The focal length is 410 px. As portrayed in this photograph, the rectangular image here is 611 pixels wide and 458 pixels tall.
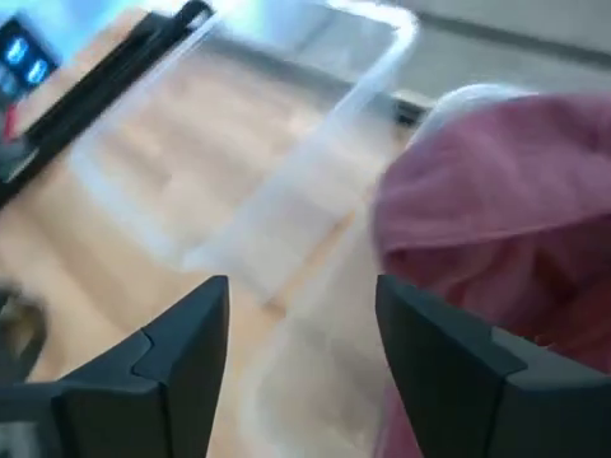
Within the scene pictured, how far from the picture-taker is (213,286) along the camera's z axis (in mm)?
96

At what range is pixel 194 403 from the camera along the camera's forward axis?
0.07 metres

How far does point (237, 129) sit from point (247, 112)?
0.03 m

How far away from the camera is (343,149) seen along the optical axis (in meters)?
0.45

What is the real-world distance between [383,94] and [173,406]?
46.0 cm

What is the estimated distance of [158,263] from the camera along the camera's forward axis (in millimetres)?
435

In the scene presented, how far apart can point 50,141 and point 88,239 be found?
0.19 meters

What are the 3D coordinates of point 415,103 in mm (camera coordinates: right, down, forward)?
(117, -134, 453)

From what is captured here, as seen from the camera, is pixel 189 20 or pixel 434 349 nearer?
pixel 434 349

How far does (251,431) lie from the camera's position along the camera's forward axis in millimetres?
336

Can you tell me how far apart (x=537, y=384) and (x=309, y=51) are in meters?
0.54

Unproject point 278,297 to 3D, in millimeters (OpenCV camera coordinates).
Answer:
(-26, 64, 387)

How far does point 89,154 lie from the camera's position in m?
0.54

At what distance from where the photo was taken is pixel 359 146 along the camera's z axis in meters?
0.45

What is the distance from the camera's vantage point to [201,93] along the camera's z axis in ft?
1.81

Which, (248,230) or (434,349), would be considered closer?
(434,349)

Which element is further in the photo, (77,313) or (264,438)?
(77,313)

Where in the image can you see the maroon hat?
[541,216]
